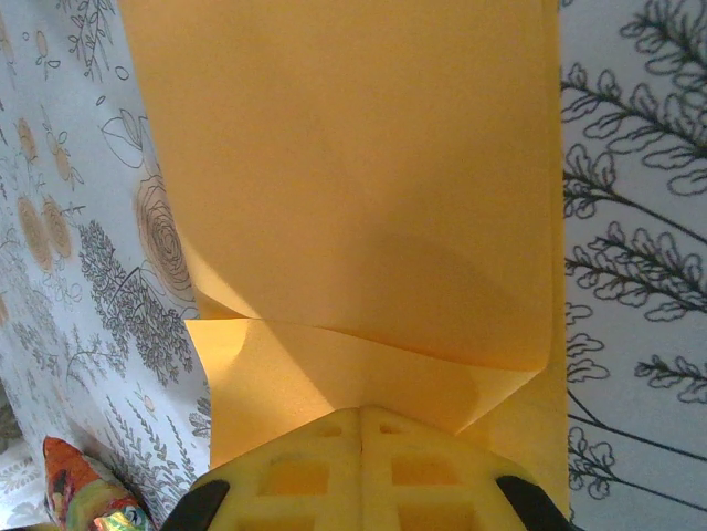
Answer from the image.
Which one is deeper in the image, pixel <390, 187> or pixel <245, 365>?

Pixel <245, 365>

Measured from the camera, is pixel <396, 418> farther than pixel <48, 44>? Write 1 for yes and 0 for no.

0

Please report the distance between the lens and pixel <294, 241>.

3.6 in

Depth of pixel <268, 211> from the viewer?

3.7 in

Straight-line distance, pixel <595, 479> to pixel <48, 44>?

7.6 in

